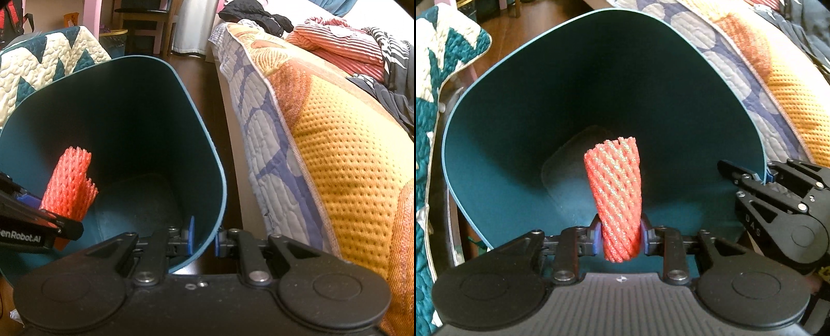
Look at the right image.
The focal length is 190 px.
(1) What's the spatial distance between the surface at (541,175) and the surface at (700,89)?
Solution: 313 millimetres
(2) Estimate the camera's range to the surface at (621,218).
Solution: 120 millimetres
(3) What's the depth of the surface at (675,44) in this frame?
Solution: 146 millimetres
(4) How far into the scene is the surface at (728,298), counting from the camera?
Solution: 42 millimetres
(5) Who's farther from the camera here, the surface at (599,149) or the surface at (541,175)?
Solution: The surface at (541,175)
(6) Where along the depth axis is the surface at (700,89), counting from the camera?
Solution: 169 millimetres
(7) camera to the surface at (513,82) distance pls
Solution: 129 millimetres
